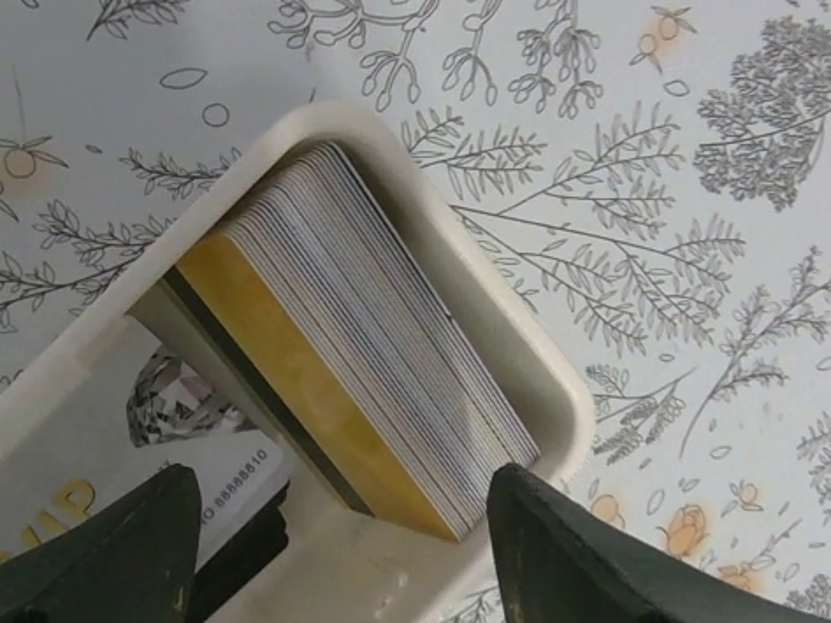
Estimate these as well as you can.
- In this image, how far are the gripper's fingertips from the credit cards near (x=368, y=344)?
A) 28 millimetres
B) 54 millimetres
- A)
